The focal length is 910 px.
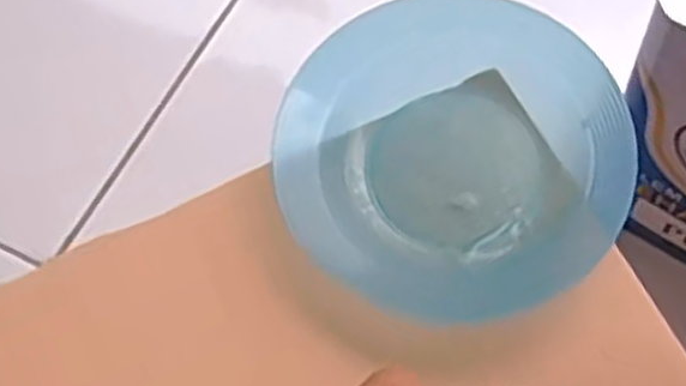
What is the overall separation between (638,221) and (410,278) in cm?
27.4

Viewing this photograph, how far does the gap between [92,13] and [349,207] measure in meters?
0.440

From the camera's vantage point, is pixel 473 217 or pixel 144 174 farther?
pixel 144 174

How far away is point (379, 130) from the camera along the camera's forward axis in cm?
35.5

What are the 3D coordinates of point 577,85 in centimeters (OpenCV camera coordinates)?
(9.0, -4.1, 34.2)

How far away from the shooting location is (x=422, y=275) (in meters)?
0.334

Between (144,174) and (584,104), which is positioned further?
(144,174)

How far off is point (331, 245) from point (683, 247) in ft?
0.984

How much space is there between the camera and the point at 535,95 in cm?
35.0

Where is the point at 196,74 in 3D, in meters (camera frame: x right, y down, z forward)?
(-0.103, -0.085, 0.664)

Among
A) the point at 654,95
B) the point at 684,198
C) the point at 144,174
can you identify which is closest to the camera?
the point at 654,95

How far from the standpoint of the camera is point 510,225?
0.338 metres

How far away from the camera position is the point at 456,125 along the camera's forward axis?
0.353 meters

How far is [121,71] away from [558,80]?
17.15 inches

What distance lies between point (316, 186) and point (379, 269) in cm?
3.8

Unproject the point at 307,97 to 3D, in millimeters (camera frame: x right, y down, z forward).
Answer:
(-13, -36, 345)

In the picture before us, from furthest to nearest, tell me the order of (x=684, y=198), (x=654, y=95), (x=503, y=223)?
(x=684, y=198) → (x=654, y=95) → (x=503, y=223)

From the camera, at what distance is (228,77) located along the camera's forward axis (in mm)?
675

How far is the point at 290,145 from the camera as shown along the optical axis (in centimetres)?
34.1

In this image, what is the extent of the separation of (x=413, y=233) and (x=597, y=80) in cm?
9.1

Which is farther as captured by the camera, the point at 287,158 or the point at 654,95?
the point at 654,95

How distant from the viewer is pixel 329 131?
347 mm

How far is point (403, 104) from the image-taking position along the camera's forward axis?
13.99 inches
